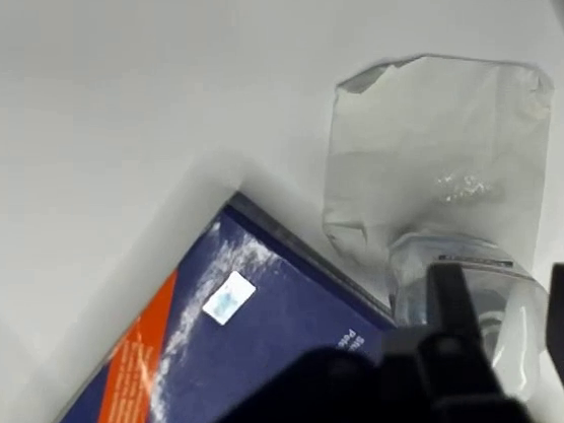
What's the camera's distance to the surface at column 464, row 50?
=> 15.6in
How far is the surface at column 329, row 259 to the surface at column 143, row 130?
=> 4.8in
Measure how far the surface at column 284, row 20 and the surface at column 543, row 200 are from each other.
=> 6.8in
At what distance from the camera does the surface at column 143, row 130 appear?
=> 16.1in
